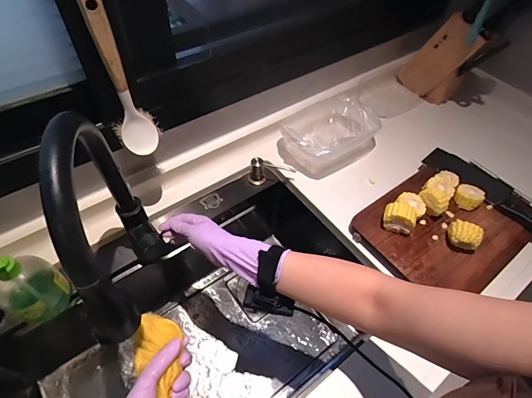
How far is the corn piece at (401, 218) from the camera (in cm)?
62.3
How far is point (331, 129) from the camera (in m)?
0.742
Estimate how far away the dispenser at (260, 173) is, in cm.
73.9
